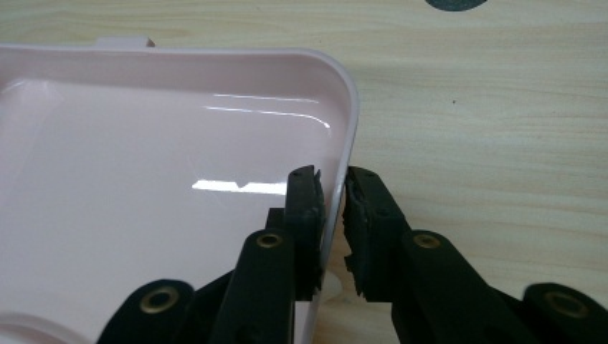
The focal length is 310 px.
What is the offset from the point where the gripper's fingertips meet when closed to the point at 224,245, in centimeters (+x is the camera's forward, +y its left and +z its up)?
(4.6, 4.9, -3.1)

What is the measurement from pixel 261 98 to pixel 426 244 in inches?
5.03

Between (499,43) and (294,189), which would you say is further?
(499,43)

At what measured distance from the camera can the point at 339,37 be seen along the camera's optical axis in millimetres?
218

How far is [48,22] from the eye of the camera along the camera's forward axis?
317 millimetres

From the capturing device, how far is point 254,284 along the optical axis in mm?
57

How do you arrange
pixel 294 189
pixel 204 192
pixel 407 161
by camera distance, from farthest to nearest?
pixel 407 161 → pixel 204 192 → pixel 294 189

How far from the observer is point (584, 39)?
0.17m

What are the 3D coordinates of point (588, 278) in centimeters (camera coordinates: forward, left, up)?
(15.3, -14.1, -5.3)

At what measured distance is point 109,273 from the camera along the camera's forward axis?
0.17m

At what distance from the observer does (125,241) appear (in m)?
0.17

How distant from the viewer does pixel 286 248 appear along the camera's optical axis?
0.07 m

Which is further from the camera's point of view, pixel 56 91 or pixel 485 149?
pixel 56 91

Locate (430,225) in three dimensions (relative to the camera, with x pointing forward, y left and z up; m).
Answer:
(0.179, -0.073, -0.031)

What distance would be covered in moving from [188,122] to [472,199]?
168 millimetres

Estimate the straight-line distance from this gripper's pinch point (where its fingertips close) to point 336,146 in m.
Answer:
0.05

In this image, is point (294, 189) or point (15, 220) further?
point (15, 220)

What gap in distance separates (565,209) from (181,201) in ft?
0.67

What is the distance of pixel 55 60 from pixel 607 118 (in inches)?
12.32

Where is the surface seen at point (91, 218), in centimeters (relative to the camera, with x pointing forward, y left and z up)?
(17.6, 12.1, -2.7)

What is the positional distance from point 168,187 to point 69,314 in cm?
8.4

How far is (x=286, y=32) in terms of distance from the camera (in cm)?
23.2

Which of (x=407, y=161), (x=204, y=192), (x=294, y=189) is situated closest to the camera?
(x=294, y=189)

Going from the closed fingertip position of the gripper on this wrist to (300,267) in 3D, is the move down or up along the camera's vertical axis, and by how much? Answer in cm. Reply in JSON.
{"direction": "down", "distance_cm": 1.7}

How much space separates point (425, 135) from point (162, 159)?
155 mm

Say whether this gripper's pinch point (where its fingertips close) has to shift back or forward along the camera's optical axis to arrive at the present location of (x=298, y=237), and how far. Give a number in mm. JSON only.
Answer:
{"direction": "back", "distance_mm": 35}

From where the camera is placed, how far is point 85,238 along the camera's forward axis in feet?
0.57
